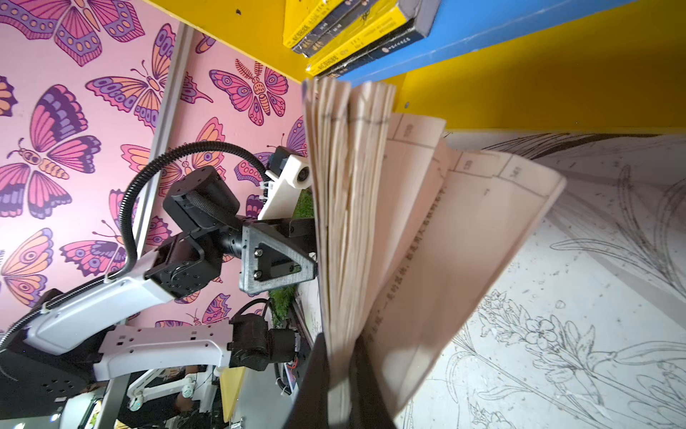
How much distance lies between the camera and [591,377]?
0.167 meters

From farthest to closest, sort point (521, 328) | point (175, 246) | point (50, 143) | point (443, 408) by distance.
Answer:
point (50, 143) > point (175, 246) > point (443, 408) > point (521, 328)

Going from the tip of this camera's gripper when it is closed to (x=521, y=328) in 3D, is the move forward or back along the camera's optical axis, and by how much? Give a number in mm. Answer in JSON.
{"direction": "forward", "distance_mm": 112}

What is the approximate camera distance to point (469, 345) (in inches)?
9.40

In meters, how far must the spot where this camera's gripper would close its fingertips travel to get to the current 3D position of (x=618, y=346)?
0.202

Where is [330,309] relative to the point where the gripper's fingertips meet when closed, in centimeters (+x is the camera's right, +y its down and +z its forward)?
(-0.1, -1.9, -1.4)

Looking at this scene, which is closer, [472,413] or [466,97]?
[472,413]

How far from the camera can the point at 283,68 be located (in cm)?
33.3

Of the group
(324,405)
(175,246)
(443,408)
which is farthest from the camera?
(175,246)

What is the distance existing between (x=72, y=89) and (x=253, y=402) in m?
0.870

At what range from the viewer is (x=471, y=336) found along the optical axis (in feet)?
0.784

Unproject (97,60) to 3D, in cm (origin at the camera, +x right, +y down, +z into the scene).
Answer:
(-53.6, -31.1, 54.0)

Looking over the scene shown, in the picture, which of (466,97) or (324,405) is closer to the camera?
(324,405)

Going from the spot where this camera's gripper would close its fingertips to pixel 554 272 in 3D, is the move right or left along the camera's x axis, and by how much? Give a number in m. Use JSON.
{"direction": "right", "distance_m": 0.178}

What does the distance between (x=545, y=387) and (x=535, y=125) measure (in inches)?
8.06

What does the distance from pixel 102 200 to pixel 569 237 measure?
871 mm

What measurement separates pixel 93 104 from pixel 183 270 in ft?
1.742

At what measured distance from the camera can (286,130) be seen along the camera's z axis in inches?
28.89

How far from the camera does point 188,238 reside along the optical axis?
30.8cm

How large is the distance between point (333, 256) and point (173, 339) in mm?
486

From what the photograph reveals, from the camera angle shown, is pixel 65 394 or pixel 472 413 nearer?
pixel 472 413

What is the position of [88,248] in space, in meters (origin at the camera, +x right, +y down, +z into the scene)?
(-0.630, 0.095, 0.612)

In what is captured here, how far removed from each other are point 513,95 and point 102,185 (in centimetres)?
83.4

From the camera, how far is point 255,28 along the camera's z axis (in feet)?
1.008

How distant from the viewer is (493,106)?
0.260 meters

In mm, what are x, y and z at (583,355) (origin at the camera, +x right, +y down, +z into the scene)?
(177, 98, 173)

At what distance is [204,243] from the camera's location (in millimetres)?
317
